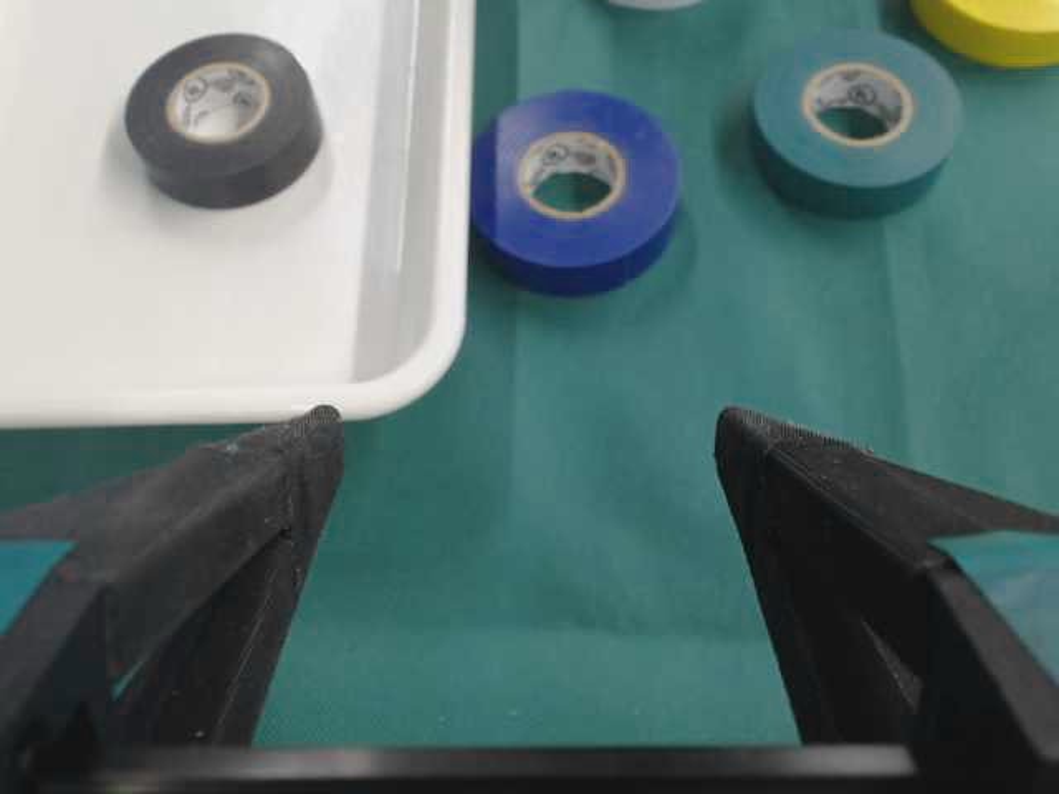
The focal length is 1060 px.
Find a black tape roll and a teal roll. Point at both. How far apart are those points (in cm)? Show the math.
Black tape roll: pixel (222, 116), depth: about 39.5 cm
Teal roll: pixel (854, 75), depth: about 37.4 cm
Offset across the image: about 23.1 cm
Depth offset = 39.5 - 37.4 = 2.1 cm
Straight-line distance = sqrt(offset across the image^2 + depth offset^2) = sqrt(23.1^2 + 2.1^2) = 23.2 cm
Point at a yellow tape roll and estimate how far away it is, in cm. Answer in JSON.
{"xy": [1013, 33], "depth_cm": 37.8}
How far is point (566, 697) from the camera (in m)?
0.30
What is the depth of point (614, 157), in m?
0.36
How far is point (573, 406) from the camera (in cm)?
33.9
